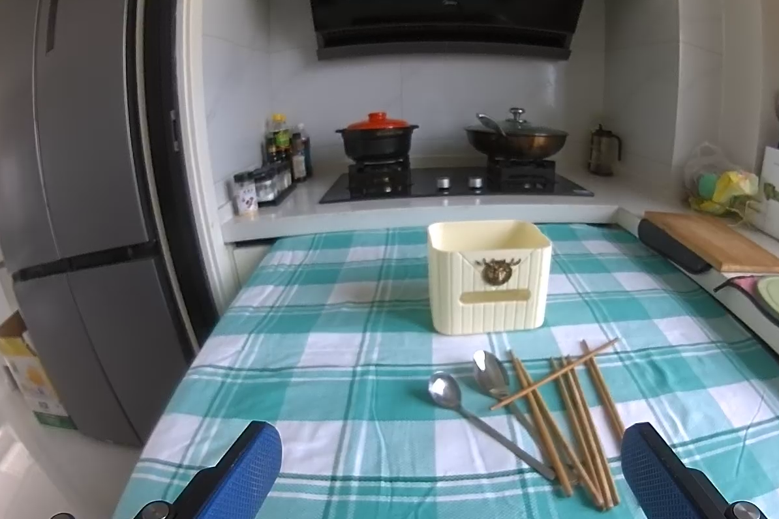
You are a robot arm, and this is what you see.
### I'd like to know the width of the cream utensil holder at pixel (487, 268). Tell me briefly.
Something like 16.1 cm.

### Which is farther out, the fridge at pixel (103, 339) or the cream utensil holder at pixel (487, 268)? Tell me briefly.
The fridge is the farther one.

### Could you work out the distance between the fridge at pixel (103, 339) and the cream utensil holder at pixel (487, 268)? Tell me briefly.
About 122.6 cm.

